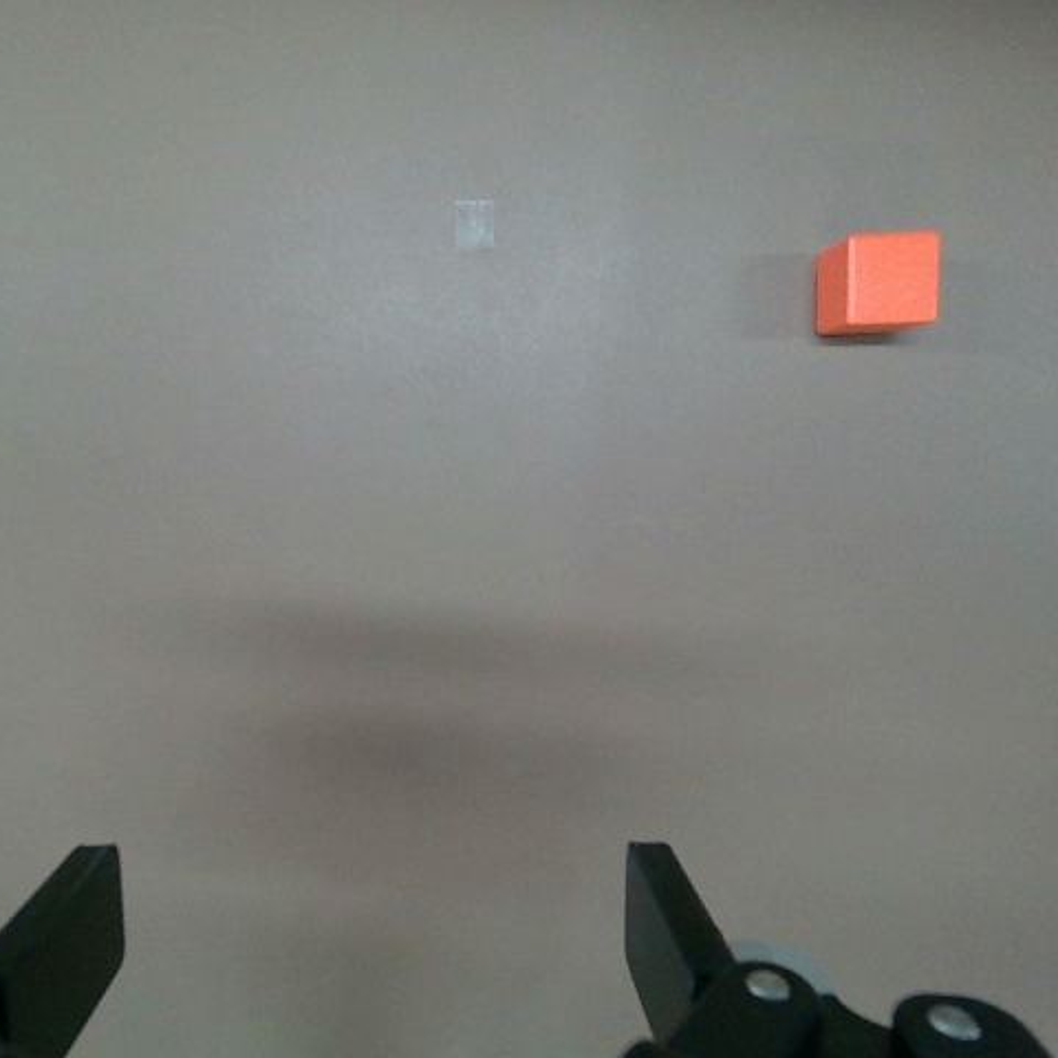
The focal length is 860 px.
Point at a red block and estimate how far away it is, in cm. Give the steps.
Position in the image: (876, 281)
Edge pixels: (878, 234), (878, 331)
Apparent span = 331 - 234 = 97 px
Real span ≈ 5.3 cm
Depth = focal length × real span / apparent span = 860 × 5.3 / 97 = 47.0 cm
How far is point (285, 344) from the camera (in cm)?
54.5
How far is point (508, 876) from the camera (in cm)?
57.6
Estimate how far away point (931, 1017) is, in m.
0.097
